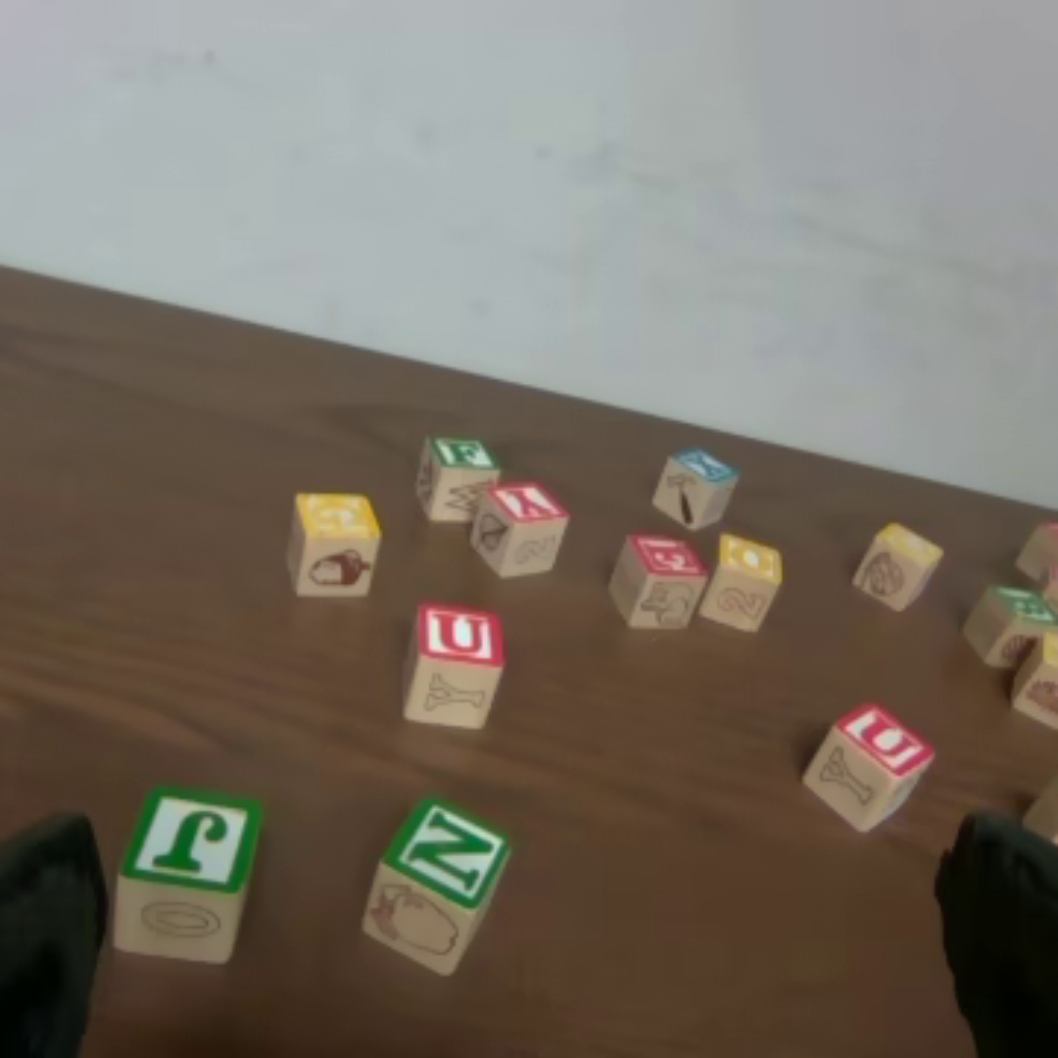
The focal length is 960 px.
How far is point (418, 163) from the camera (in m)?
0.551
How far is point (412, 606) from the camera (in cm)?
39.5
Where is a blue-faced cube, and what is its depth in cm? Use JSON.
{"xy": [695, 489], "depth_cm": 50.5}
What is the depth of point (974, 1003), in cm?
8.6
